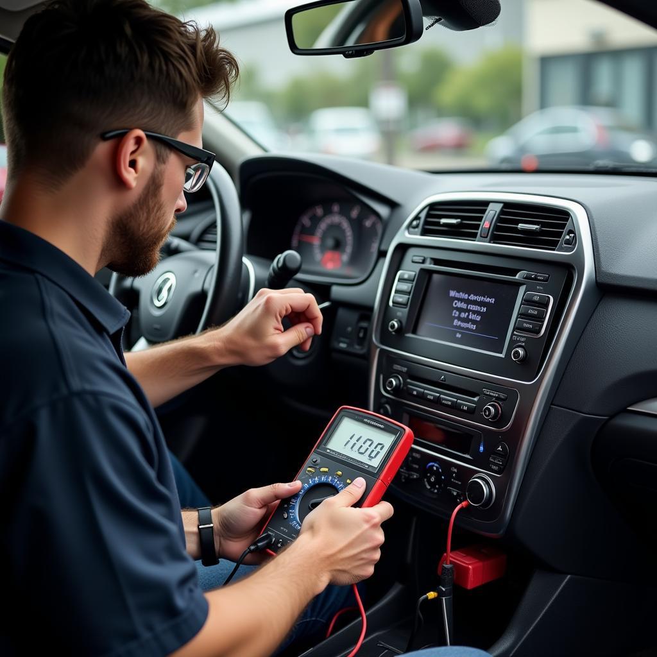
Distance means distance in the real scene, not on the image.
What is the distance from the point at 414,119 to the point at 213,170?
29.0 m

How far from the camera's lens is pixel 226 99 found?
58.6 inches

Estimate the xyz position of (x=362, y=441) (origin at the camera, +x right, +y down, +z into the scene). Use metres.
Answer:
(0.07, 0.24, 1.73)

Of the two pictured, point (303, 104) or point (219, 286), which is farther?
point (303, 104)

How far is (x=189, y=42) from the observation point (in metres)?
1.23

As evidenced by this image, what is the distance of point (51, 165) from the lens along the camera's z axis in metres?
1.09

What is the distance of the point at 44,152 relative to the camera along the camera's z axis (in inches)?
43.1

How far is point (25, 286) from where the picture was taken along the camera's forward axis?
3.32ft

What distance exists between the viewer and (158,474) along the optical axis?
114 centimetres

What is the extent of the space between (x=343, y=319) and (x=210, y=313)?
453mm

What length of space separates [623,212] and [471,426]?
1.92ft

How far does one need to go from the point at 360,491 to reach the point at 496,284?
663 mm

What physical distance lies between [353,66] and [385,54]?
1259 cm

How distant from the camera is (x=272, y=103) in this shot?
33.0m

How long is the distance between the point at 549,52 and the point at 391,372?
74.0 ft

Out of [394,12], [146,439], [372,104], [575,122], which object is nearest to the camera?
[146,439]

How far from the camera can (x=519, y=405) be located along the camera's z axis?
1.77 m

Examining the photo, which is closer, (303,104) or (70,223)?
(70,223)

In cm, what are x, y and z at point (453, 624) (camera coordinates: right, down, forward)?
(31, 73, 202)

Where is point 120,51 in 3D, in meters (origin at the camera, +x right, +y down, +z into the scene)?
(-0.28, -0.37, 1.11)

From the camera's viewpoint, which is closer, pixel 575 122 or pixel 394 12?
pixel 394 12

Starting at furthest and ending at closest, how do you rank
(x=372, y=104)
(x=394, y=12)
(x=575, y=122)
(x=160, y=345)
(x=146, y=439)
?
1. (x=372, y=104)
2. (x=575, y=122)
3. (x=160, y=345)
4. (x=394, y=12)
5. (x=146, y=439)

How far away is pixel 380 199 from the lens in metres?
2.42
